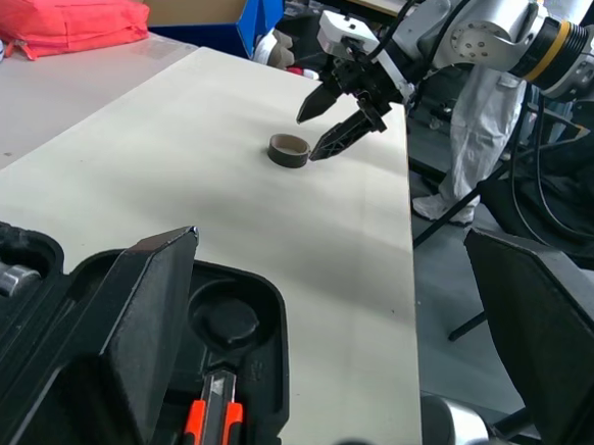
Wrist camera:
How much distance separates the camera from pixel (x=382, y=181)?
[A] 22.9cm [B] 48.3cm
B
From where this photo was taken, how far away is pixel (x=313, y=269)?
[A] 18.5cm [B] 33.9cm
B
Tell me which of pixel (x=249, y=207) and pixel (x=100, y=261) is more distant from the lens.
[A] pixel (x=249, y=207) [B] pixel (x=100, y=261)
A
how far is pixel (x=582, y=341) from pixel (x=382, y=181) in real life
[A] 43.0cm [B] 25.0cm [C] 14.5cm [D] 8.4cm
A
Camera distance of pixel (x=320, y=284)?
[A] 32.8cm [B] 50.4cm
A
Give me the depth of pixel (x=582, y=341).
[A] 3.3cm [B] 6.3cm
B
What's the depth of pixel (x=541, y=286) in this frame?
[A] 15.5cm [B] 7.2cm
B
